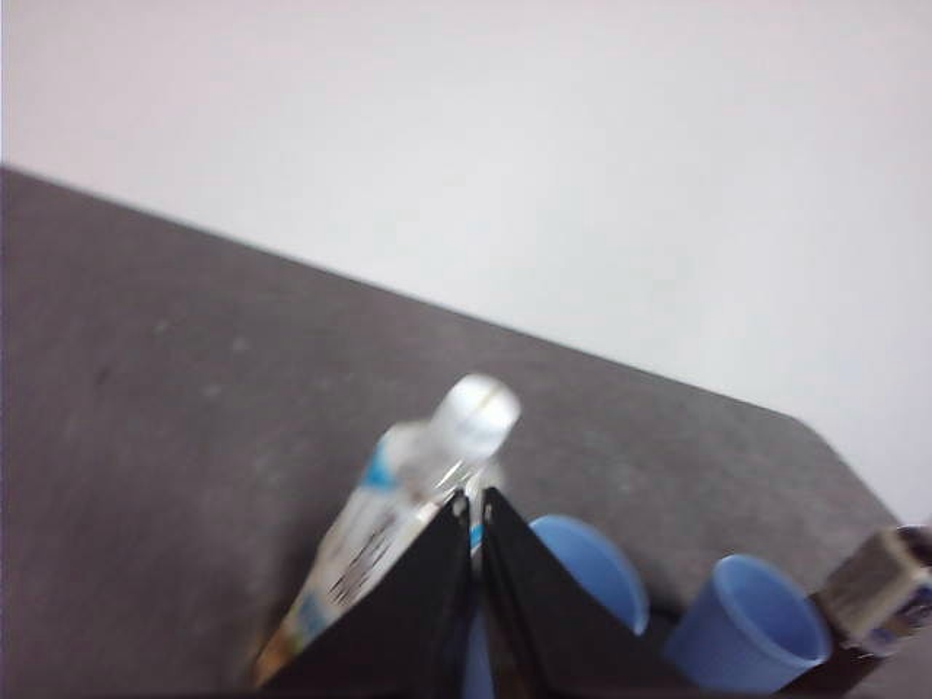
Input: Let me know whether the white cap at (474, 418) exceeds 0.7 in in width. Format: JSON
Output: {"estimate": true}
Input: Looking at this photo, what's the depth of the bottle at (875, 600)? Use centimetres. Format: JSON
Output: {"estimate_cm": 47.9}
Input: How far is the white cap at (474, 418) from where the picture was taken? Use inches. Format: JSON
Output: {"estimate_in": 10.5}
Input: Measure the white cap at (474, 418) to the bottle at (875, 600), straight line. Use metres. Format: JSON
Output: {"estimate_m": 0.389}
